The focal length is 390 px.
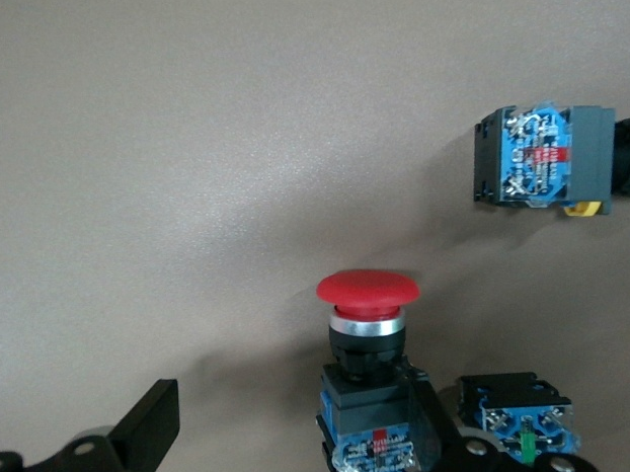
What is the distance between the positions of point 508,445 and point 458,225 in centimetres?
8.7

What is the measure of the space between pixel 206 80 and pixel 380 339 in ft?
0.41

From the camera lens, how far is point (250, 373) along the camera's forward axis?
6.85 inches

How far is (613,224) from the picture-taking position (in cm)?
16.3

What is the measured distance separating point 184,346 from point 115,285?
0.134 feet

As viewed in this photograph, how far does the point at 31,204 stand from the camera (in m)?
0.17

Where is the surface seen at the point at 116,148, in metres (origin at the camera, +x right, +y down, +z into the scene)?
(-0.085, -0.038, 0.169)

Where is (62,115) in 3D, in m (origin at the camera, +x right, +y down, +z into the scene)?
(-0.108, -0.051, 0.168)

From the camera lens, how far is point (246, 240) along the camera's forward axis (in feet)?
0.56

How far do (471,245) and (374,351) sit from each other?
0.06 metres

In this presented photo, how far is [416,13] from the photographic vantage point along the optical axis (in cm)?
15.9

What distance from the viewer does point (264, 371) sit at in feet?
0.57

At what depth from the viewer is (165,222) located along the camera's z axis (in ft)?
0.56

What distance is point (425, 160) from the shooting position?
0.16 meters

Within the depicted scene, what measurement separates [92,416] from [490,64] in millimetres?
233

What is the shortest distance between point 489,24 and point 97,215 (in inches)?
7.21

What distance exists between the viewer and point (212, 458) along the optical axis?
178 mm

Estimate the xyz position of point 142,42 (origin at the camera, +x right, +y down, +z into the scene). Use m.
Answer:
(-0.072, -0.081, 0.165)
